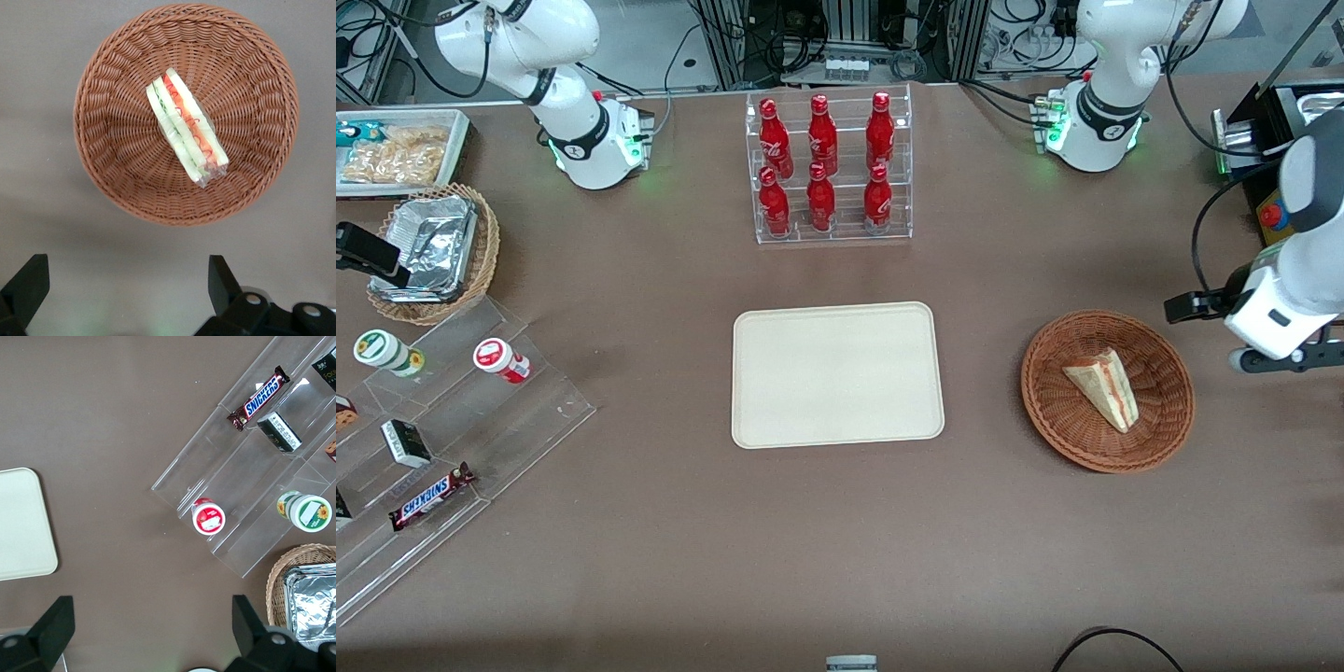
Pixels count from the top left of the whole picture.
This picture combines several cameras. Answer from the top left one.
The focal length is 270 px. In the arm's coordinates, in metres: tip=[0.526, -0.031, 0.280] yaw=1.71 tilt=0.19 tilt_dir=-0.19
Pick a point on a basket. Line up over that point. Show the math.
Basket: pixel (103, 168)
Spot straight below the gripper: (152, 147)
Error right in the image: about -0.069 m
Error up in the image: about -0.025 m
Image right, in the arm's axes = (cos(yaw), sin(yaw)) = (cos(1.71), sin(1.71)) = (-0.139, 0.990)
Image up, in the arm's axes = (-sin(yaw), cos(yaw)) = (-0.990, -0.139)
Move = error right * image right + error up * image up = -0.069 * (-0.139, 0.990) + (-0.025) * (-0.990, -0.139) = (0.034, -0.065) m
Goal = tip + move = (0.526, -0.031) + (0.034, -0.065) = (0.560, -0.096) m
Length of the move = sqrt(0.034^2 + (-0.065)^2) = 0.073 m
Lined up before the move (within 0.02 m)? 0.073 >= 0.02, so no
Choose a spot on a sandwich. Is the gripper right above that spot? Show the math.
Sandwich: pixel (185, 126)
Spot straight below the gripper: (152, 147)
Error right in the image: about 0.044 m
Error up in the image: about 0.047 m
Image right, in the arm's axes = (cos(yaw), sin(yaw)) = (cos(1.71), sin(1.71)) = (-0.139, 0.990)
Image up, in the arm's axes = (-sin(yaw), cos(yaw)) = (-0.990, -0.139)
Move = error right * image right + error up * image up = 0.044 * (-0.139, 0.990) + 0.047 * (-0.990, -0.139) = (-0.053, 0.037) m
Goal = tip + move = (0.526, -0.031) + (-0.053, 0.037) = (0.473, 0.006) m
Length of the move = sqrt((-0.053)^2 + 0.037^2) = 0.065 m
Lined up (within 0.02 m)? 0.065 >= 0.02, so no
